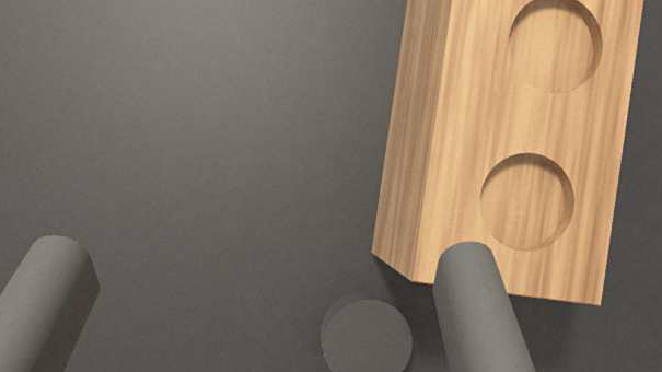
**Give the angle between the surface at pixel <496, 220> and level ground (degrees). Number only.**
0

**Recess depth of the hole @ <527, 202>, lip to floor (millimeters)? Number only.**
7

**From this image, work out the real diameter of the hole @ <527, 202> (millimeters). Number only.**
33

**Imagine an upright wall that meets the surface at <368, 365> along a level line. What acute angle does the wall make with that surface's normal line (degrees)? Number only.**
0

